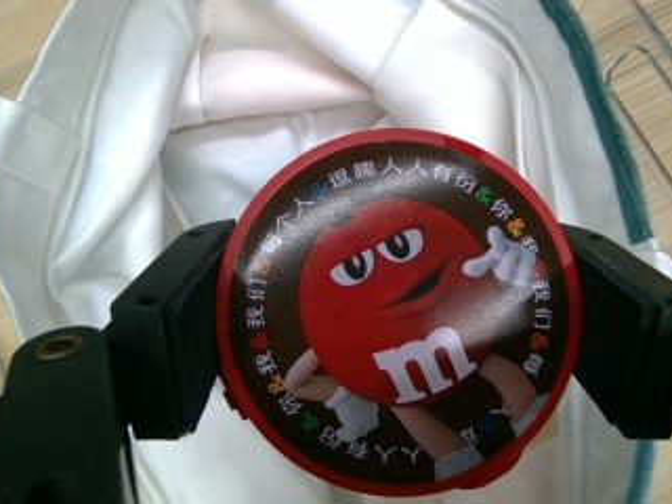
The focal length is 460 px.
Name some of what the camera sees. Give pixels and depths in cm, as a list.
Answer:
- white tote bag (261, 103): 23.6 cm
- round red candy tin (397, 309): 8.4 cm

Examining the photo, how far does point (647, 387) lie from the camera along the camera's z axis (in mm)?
71

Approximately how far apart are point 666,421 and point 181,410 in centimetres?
8.1

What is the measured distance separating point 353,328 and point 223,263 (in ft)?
0.090

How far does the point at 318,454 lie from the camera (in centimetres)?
8.3

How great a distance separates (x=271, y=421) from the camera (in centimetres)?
8.4

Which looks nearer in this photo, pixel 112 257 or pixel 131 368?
pixel 131 368

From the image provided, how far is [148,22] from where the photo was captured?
211 mm

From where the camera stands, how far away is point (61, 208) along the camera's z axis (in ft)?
0.630

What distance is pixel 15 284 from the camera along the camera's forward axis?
0.168 meters

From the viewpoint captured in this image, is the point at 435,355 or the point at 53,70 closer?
the point at 435,355

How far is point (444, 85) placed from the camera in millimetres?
210

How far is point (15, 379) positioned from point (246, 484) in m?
0.129

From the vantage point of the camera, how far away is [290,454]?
0.275 feet

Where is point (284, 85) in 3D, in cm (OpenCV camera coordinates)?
(-2.6, -8.5, 23.4)

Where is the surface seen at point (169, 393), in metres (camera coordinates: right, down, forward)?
(-0.026, 0.022, 0.073)

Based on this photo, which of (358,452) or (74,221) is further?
(74,221)

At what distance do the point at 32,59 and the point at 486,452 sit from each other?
0.324m
